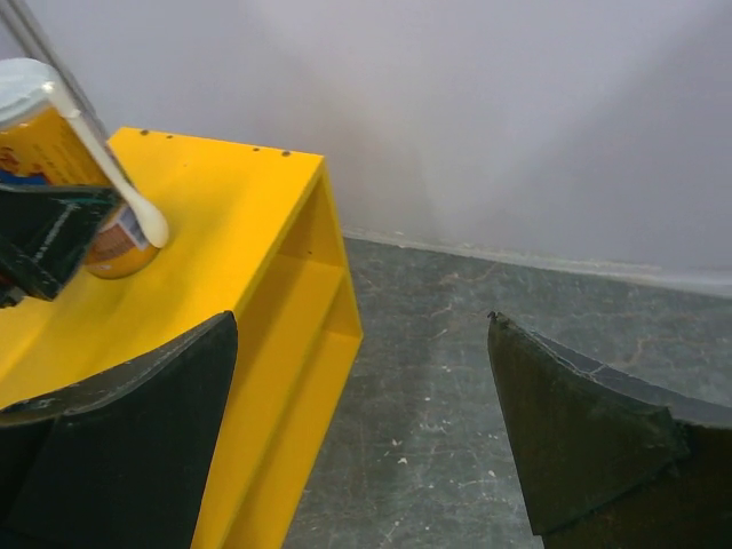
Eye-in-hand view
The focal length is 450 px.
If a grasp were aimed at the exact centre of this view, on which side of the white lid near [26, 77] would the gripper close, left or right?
Right.
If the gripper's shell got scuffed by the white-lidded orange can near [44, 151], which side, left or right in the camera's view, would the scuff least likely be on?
Right.
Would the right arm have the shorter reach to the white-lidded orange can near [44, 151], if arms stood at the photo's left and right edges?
No.
